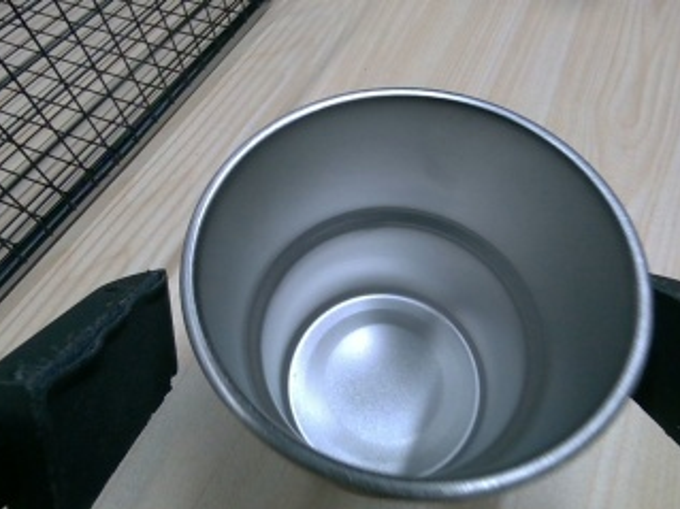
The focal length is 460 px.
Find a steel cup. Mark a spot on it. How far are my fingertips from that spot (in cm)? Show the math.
Where the fingertips would meet: pixel (391, 286), depth ≈ 11.4 cm
Steel cup: pixel (412, 309), depth ≈ 13.7 cm
Ahead = object depth − fingertip depth = 13.7 − 11.4 = 2.3 cm
Right of the fingertips ≈ 0.8 cm
Down from the fingertips ≈ 0.8 cm
Distance = √(ahead² + right² + down²) = √(2.3² + 0.8² + 0.8²) = 2.6 cm
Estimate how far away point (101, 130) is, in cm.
20.6
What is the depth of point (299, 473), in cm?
13.7
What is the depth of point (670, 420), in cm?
7.5
